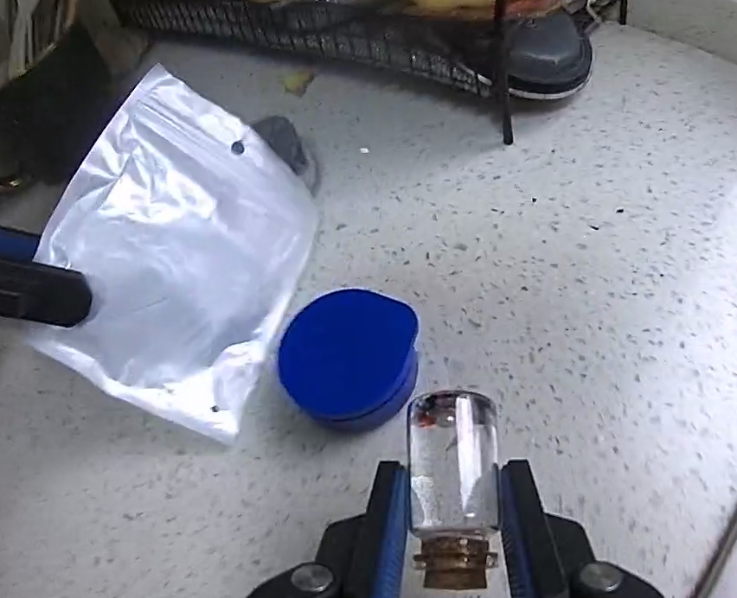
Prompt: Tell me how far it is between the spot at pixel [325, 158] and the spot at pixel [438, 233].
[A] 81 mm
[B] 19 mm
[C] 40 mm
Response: A

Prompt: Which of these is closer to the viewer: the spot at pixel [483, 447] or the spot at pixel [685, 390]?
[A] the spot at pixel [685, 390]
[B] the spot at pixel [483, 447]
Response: B

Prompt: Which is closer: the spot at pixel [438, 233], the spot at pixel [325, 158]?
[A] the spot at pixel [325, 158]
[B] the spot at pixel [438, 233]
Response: B

